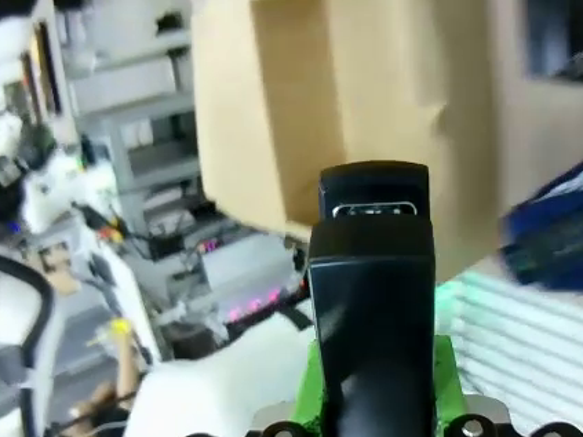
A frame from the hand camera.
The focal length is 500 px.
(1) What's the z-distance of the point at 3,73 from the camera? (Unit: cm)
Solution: About 450.8cm
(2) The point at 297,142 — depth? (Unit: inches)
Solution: About 18.5in
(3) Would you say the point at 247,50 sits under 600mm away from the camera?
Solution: Yes
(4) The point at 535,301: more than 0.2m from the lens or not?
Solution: Yes
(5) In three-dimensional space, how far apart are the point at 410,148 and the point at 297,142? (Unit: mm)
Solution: About 107mm
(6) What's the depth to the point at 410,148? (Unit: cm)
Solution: About 42.9cm
